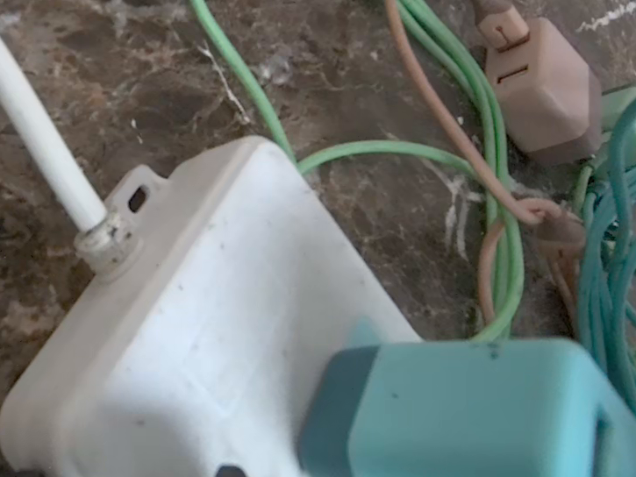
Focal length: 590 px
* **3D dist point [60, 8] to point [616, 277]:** 22.5 centimeters.
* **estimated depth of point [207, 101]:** 15.8 centimeters.
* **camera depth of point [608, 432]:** 10.5 centimeters.
